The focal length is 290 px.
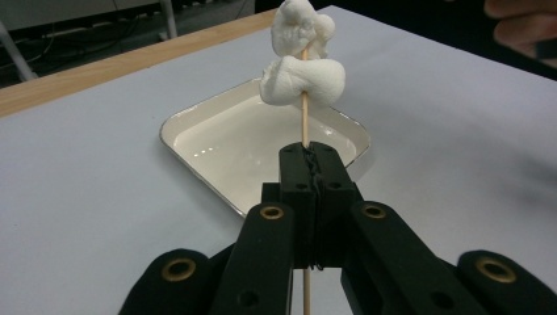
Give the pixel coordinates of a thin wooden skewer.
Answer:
[304, 121]

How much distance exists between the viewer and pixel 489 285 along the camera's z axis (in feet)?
0.175

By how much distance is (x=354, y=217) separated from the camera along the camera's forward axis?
0.072m

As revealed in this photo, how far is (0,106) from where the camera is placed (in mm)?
320

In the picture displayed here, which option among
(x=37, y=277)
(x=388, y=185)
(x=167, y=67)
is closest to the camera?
(x=37, y=277)

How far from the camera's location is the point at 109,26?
1.878m

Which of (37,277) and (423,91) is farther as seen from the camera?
(423,91)

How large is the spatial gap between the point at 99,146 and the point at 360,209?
0.263 metres

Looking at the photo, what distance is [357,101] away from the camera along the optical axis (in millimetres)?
337

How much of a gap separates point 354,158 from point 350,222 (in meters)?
0.200

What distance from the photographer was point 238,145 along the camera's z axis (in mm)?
269

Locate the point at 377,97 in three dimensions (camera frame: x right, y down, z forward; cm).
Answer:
(12.0, -7.3, 34.6)

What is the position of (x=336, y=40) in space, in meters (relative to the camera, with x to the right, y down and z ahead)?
(0.093, -0.189, 0.455)

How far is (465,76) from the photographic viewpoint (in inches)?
15.59

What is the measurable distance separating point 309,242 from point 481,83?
426mm

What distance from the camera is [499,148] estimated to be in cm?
29.3

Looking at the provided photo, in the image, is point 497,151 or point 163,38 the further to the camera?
point 163,38

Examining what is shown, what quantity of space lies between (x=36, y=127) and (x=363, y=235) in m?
0.329
